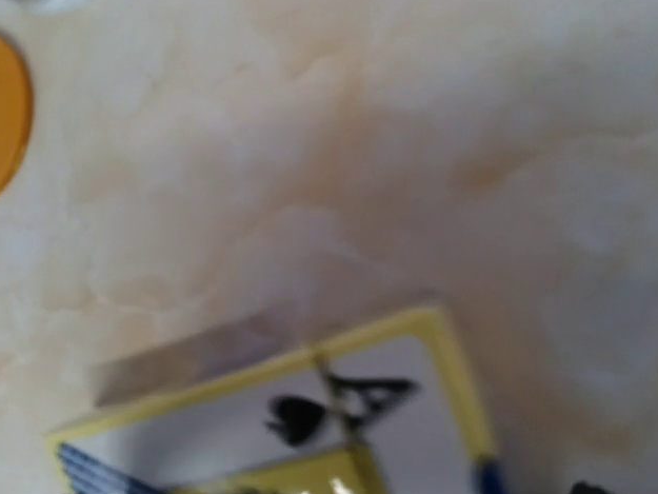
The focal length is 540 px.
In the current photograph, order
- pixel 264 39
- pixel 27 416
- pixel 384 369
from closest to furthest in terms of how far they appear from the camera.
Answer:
pixel 384 369 < pixel 264 39 < pixel 27 416

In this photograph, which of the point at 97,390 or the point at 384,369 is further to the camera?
the point at 97,390

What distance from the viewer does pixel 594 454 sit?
0.319 ft

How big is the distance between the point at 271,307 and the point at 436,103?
0.053m

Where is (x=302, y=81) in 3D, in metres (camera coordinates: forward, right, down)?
(0.109, -0.005, -0.034)

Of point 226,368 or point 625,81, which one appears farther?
point 226,368

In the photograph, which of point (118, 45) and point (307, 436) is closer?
point (307, 436)

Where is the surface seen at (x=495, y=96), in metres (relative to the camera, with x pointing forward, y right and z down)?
(0.100, 0.032, -0.029)

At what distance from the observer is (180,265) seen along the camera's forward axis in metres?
0.117

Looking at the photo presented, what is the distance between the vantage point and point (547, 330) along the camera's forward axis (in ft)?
0.325

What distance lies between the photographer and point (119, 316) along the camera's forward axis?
0.399 feet

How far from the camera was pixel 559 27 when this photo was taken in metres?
0.096

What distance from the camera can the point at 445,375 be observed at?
8.5 centimetres

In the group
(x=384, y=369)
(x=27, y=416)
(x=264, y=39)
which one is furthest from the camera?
(x=27, y=416)

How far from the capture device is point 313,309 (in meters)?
0.110

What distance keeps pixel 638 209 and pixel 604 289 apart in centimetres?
1.7

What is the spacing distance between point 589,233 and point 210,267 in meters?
0.078

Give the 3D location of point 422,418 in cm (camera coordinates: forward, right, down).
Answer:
(8.5, 1.5, 2.8)

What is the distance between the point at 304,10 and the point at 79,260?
7.9cm

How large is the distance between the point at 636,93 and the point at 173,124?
0.318 feet

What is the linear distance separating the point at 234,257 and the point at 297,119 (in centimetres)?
3.2

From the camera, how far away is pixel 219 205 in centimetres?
11.4

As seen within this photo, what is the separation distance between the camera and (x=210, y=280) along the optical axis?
115mm
